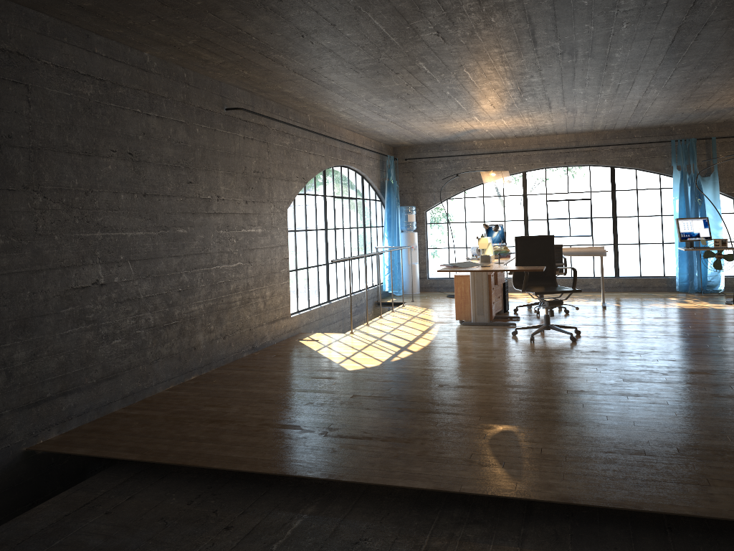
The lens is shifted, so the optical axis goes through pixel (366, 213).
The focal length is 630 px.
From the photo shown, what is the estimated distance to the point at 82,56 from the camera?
4.08 meters

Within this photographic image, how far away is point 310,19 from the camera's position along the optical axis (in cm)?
405

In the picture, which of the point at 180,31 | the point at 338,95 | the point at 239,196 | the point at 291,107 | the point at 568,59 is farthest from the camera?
the point at 291,107

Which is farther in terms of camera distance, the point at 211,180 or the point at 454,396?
the point at 211,180

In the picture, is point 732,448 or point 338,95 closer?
point 732,448

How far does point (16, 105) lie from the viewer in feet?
11.7

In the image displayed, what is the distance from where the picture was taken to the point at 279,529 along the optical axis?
2664 millimetres

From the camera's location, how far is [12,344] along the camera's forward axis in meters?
3.49

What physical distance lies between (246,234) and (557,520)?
13.2 feet

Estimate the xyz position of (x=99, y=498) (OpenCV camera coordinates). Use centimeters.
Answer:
(-128, 136, 303)

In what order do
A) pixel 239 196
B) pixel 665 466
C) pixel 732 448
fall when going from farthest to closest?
1. pixel 239 196
2. pixel 732 448
3. pixel 665 466

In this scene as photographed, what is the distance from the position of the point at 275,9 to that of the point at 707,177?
308 inches

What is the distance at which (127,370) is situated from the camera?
4363 millimetres

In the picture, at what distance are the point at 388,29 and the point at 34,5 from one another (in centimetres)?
218

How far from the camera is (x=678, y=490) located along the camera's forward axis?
8.92 feet

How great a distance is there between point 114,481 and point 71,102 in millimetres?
2264

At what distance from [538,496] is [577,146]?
8.14m

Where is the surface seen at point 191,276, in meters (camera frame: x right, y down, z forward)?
(-1.43, 0.51, 5.13)

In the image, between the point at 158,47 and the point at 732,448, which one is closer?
the point at 732,448

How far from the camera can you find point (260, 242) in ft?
20.6

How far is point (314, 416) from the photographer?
156 inches

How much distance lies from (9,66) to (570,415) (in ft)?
12.6

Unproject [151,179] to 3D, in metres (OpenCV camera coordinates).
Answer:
(-1.60, -0.25, 4.70)
